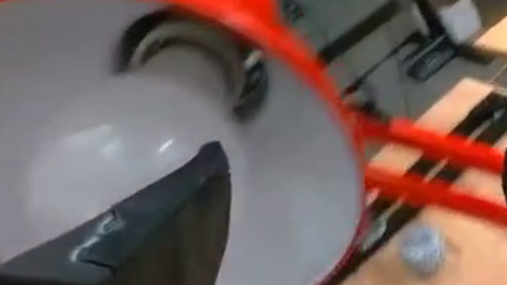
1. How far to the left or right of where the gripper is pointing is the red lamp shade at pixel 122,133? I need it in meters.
left 0.066 m
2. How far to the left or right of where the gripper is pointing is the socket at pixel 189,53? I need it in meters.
left 0.047 m
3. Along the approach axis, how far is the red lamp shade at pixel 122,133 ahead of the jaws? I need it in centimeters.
approx. 2.3 cm
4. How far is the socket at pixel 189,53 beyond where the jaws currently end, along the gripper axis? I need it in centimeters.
approx. 2.9 cm
